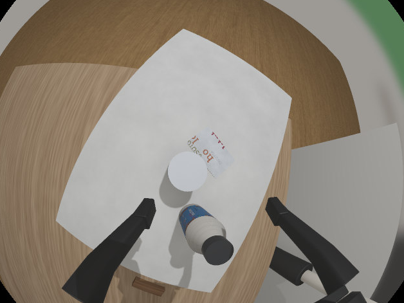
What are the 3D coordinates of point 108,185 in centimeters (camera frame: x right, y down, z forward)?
(-16.5, 6.0, 22.2)

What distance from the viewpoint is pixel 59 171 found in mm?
196

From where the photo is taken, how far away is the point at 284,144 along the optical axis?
330 mm

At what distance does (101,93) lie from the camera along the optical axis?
23.9cm

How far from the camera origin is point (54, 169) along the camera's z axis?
19.3 centimetres

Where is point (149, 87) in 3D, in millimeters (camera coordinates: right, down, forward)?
(-104, -127, 266)

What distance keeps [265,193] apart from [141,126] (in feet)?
0.94

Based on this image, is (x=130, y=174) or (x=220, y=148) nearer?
(x=130, y=174)

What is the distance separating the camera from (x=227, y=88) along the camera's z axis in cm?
31.1

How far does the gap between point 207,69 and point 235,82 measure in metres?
0.07

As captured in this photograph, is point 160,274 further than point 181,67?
No

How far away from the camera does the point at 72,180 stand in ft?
0.67

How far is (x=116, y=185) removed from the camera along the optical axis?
0.742 feet

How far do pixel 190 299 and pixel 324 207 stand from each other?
50.8 cm

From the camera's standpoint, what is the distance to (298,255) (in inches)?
15.90

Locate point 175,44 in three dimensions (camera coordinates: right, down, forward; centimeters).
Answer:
(-6.6, -26.4, 29.7)

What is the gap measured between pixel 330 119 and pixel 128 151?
2.86 meters

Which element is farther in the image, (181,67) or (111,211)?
(181,67)

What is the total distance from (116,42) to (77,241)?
1.77 meters

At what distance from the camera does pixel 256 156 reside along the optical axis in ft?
0.99

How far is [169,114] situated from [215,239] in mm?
222
